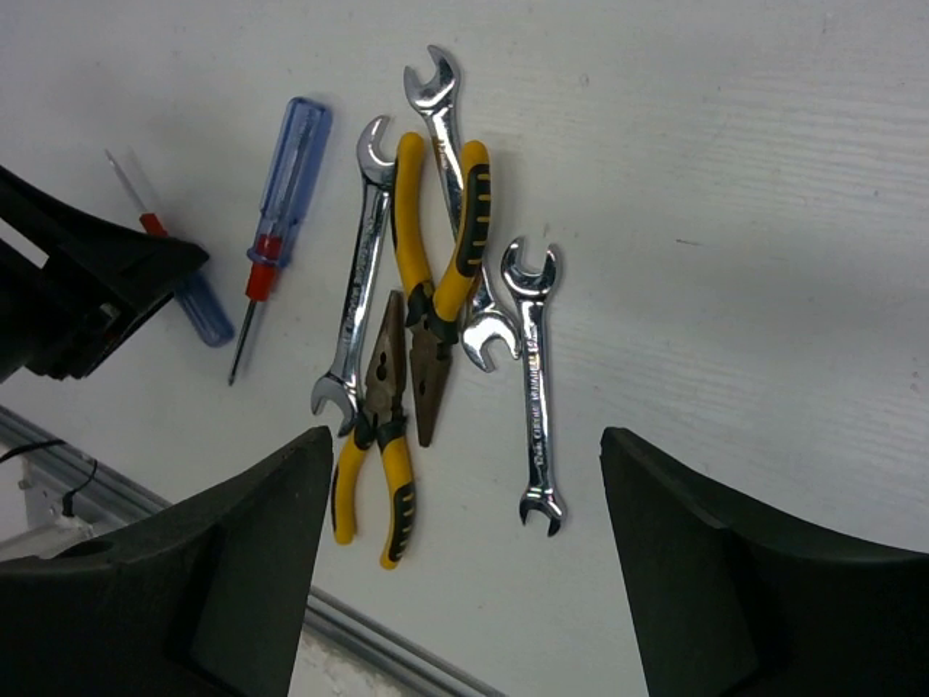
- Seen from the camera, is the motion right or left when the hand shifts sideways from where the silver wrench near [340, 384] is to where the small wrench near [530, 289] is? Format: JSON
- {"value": "right"}
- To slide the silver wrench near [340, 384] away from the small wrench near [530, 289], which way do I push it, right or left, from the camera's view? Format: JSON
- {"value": "left"}
